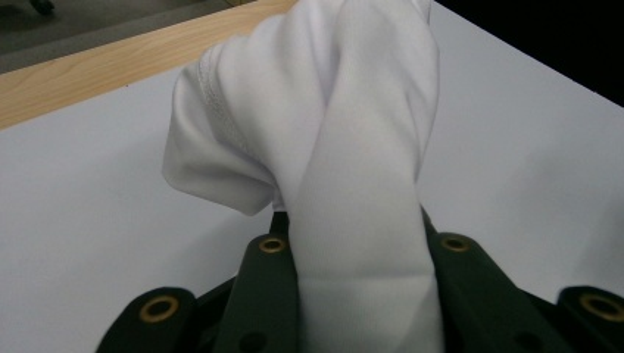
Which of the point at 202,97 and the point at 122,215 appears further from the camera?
the point at 122,215

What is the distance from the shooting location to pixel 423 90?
85 millimetres

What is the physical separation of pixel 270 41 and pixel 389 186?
0.172ft

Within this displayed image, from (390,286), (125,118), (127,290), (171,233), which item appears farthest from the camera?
(125,118)

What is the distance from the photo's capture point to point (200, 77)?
0.296ft

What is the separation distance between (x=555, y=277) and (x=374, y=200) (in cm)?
22.3

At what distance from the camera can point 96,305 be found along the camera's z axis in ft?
0.557

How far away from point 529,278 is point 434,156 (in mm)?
111

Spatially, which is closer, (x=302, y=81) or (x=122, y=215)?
(x=302, y=81)

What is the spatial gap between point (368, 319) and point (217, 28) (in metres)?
0.383

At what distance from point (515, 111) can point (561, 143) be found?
0.166 ft

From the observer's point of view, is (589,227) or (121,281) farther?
(589,227)

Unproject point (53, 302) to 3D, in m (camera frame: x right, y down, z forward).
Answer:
(-0.137, 0.066, 0.168)

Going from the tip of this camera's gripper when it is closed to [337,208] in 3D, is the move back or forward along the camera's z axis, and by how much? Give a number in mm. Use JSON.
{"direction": "back", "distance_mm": 44}

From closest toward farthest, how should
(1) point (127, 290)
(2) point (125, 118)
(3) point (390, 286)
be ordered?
(3) point (390, 286) → (1) point (127, 290) → (2) point (125, 118)

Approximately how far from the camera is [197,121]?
3.72 inches

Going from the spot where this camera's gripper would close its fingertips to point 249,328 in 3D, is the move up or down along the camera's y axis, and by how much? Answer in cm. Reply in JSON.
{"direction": "down", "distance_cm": 1.8}

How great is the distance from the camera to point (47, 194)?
201 mm

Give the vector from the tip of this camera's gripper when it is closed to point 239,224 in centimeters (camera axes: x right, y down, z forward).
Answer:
(-5.7, 2.4, 9.5)

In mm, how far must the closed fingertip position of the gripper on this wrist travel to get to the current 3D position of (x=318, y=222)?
44

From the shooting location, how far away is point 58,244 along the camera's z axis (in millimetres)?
185

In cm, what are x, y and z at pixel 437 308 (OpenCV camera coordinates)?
(2.6, 2.7, 6.5)

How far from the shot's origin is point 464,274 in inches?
2.60

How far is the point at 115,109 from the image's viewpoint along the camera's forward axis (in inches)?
9.80

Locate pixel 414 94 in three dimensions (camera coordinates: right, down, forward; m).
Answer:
(0.027, -0.021, 0.083)

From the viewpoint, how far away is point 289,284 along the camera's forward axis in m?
0.066

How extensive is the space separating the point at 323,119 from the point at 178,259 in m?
0.153
